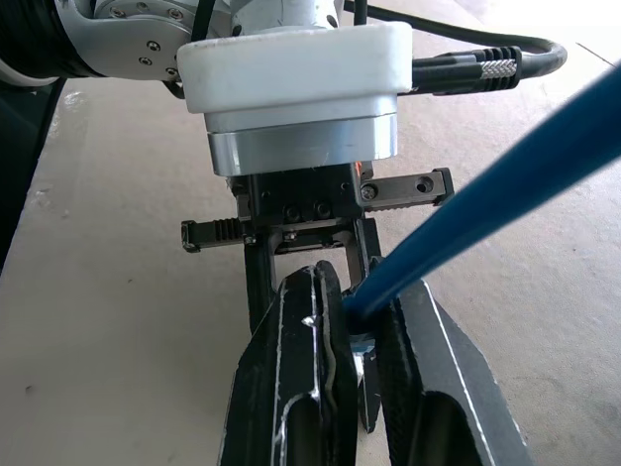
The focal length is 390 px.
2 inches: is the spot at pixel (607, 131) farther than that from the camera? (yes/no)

no

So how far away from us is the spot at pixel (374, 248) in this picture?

The range from the camera to the spot at pixel (374, 248) is 5.4 inches.

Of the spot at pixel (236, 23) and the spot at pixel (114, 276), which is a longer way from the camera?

For the spot at pixel (236, 23) versus the spot at pixel (114, 276), the deeper object is the spot at pixel (114, 276).

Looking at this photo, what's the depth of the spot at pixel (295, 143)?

The distance between the lens and the spot at pixel (295, 143) is 3.7 inches.

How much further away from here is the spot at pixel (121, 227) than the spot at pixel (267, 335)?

The offset in depth of the spot at pixel (121, 227) relative to the spot at pixel (267, 335) is 6.3 inches.

